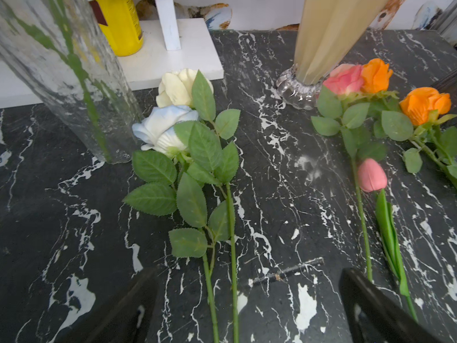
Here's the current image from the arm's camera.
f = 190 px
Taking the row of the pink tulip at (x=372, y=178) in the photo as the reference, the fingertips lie below it.
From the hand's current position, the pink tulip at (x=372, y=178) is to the right.
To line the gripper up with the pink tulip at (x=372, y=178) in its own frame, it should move 0.17m to the right and 0.04m down.
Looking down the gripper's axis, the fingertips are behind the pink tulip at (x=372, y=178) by 0.17m.
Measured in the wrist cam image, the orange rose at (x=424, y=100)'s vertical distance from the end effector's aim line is 0.04m up.
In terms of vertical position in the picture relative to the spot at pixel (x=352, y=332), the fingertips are further up.
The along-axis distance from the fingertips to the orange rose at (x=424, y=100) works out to 0.28m.
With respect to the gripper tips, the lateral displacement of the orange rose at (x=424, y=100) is 0.30m to the right.
